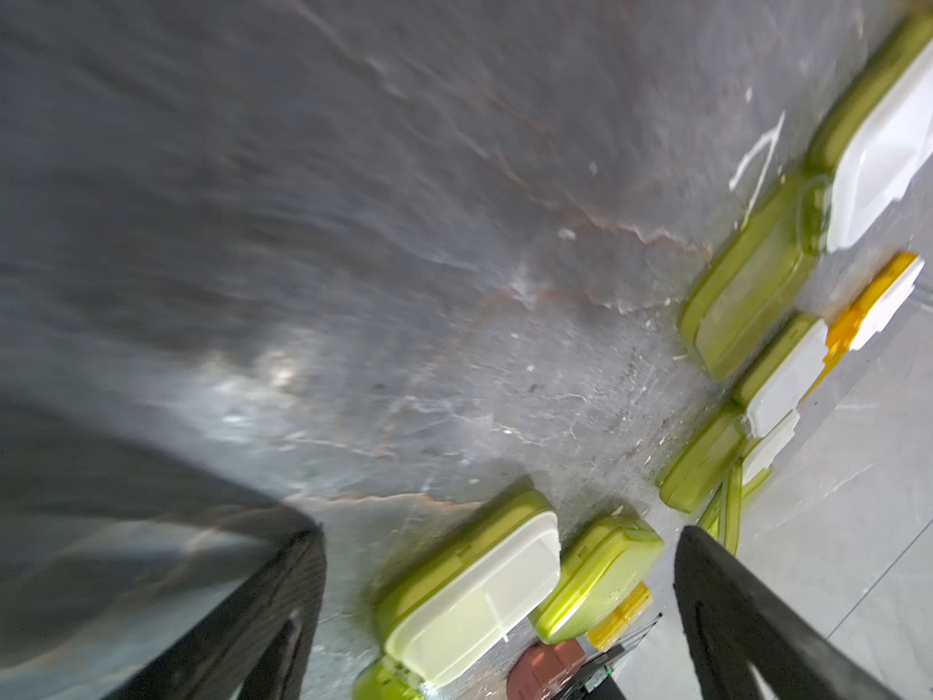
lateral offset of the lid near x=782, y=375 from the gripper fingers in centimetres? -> right: 16.5 cm
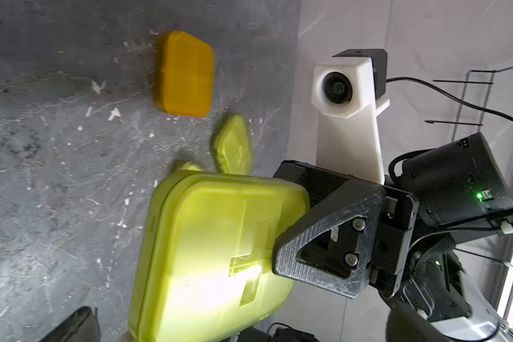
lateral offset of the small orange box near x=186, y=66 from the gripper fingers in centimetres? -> left: 5.1 cm
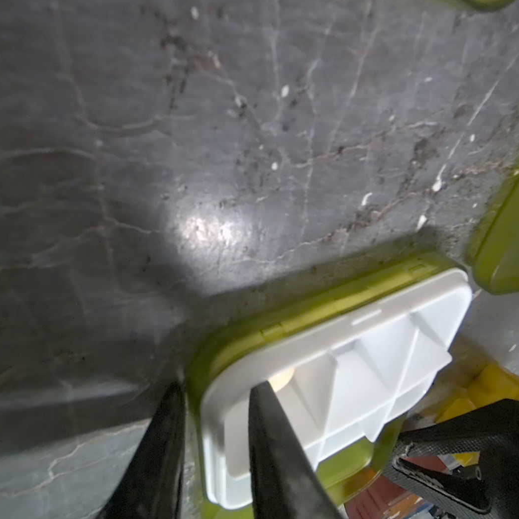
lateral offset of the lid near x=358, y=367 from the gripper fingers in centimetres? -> right: 4.2 cm
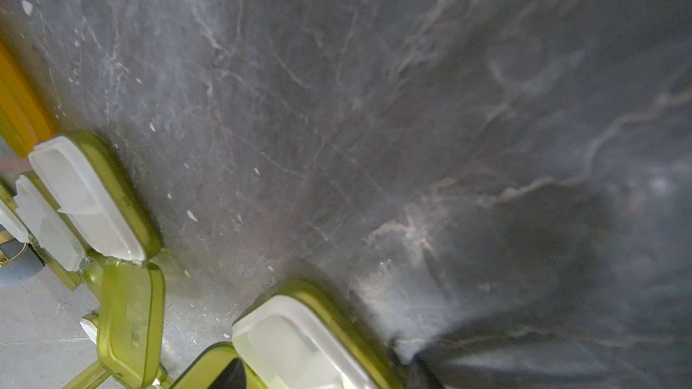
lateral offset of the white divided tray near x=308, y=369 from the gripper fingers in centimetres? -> left: 1.0 cm
